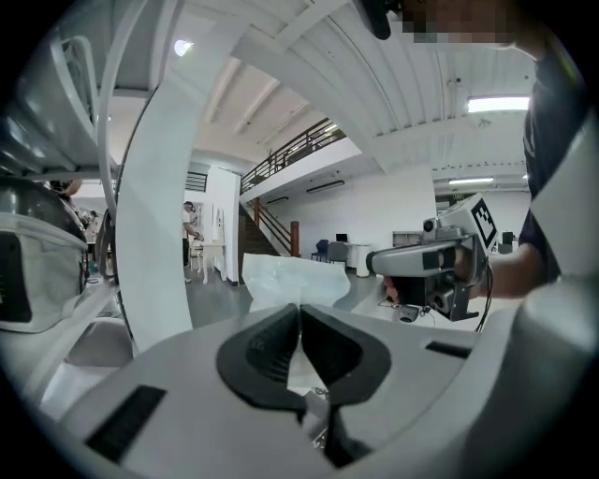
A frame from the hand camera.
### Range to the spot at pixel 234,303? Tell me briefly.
1.74 meters, roughly.

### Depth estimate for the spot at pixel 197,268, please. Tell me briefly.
Around 3.29 meters.

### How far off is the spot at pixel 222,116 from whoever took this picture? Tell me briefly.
The spot at pixel 222,116 sits about 4.20 meters away.

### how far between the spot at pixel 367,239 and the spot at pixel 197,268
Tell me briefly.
Around 4.46 meters, point to point.

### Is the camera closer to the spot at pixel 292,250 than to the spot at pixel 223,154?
Yes.

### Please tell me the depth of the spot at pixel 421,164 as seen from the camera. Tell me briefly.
I'd say 2.33 meters.

